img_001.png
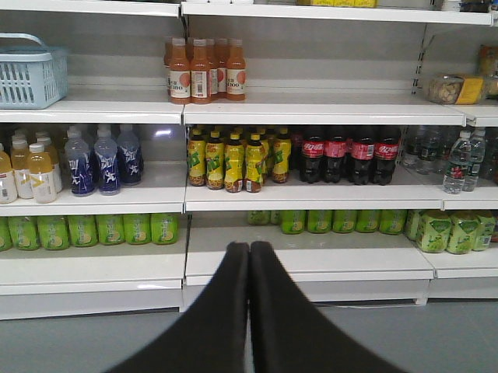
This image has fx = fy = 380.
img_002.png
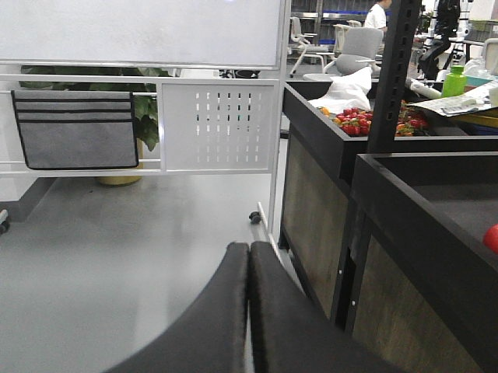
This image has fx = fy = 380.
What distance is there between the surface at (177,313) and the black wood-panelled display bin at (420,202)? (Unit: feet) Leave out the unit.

3.4

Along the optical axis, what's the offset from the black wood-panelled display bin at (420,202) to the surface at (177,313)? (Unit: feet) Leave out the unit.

2.5

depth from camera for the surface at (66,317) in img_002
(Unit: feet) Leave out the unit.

4.5

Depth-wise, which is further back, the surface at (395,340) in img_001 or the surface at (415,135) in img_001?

surface at (415,135) in img_001

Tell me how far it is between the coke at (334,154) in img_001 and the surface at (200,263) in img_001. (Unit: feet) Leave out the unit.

2.0

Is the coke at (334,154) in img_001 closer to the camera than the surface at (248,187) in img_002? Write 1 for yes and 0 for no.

1

